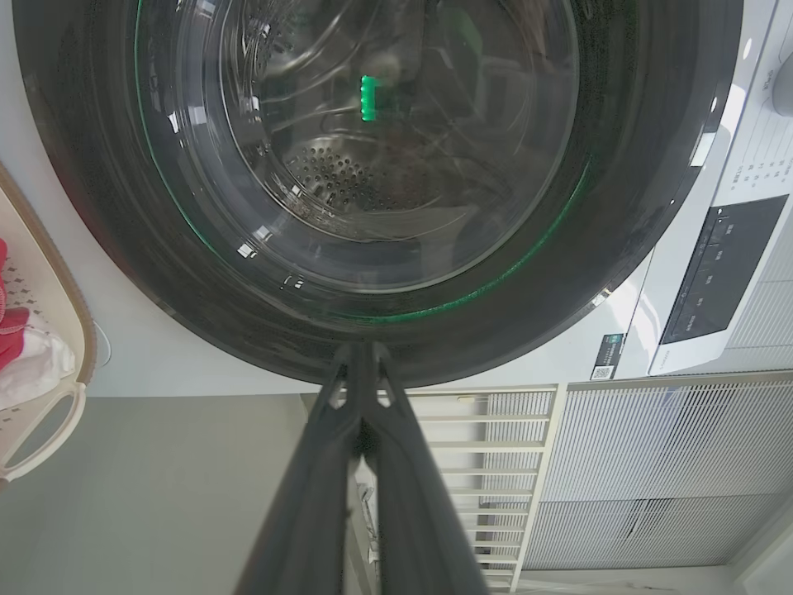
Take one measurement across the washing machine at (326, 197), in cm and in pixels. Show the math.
Real size ≈ 61.5 cm
Opposite edges: (68, 197), (792, 197)
Size in the image = 792 − 68 = 724 px
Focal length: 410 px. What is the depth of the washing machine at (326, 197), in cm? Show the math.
Depth = focal length × real size / size in the image = 410 × 61.5 / 724 = 34.8 cm
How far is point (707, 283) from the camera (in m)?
0.38
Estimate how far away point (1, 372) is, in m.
0.36
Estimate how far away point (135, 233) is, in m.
0.33
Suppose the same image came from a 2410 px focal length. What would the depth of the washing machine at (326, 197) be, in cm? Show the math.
Depth = focal length × real size / size in the image = 2410 × 61.5 / 724 = 204.7 cm
